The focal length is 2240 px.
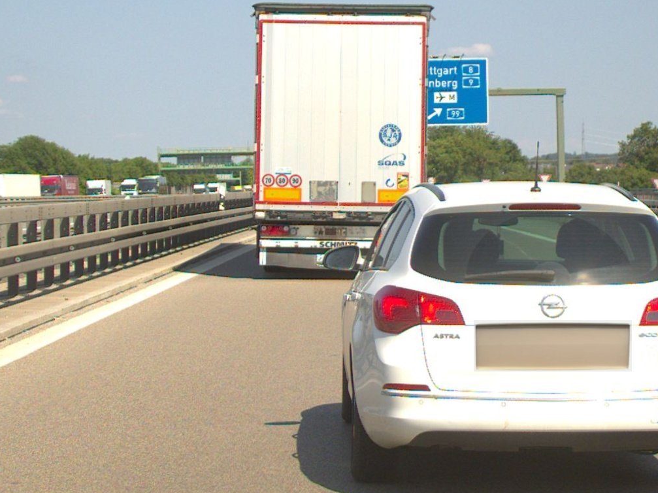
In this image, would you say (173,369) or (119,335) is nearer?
(173,369)

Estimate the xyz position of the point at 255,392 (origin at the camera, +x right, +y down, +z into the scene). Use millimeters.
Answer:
(-515, 1018, 15743)

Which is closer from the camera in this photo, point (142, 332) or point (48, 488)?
point (48, 488)

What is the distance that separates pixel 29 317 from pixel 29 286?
4069 millimetres

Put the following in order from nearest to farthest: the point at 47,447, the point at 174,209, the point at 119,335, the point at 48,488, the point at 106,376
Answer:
the point at 48,488
the point at 47,447
the point at 106,376
the point at 119,335
the point at 174,209

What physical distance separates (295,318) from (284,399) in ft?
28.3

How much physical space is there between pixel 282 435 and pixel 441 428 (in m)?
3.78

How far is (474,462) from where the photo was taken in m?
9.28

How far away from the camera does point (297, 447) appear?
12663 millimetres

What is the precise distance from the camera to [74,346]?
777 inches

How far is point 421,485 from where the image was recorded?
10158 millimetres

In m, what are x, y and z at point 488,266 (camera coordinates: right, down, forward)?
(0.68, 0.08, 9.50)

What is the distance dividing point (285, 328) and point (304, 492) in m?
11.1

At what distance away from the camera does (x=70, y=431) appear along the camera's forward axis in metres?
13.3

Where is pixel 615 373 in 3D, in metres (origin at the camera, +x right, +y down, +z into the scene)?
(1.21, 0.53, 9.47)

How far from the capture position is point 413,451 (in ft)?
30.9

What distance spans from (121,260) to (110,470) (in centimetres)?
2273

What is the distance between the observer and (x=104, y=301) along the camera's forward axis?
25741 mm

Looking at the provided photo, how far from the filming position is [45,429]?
13281 mm

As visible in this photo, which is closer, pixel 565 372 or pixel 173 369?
pixel 565 372

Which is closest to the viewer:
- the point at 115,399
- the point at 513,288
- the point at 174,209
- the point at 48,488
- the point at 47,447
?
the point at 513,288

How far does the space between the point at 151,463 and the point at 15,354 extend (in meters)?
7.08

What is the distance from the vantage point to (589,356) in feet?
30.8
